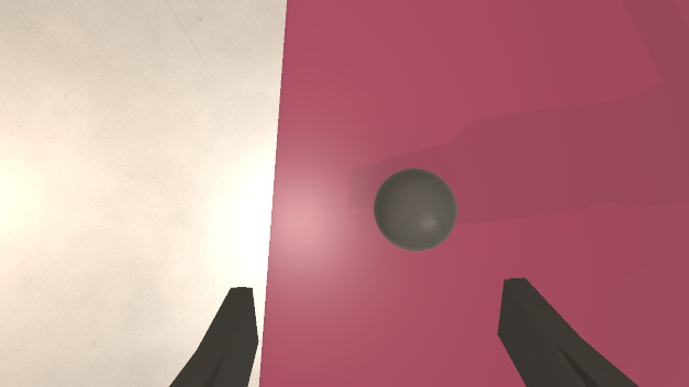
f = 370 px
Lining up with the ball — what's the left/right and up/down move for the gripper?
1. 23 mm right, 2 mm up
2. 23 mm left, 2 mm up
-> 1
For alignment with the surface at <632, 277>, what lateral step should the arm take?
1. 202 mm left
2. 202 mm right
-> 2
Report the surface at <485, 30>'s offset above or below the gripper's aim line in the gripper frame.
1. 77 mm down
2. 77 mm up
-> 2
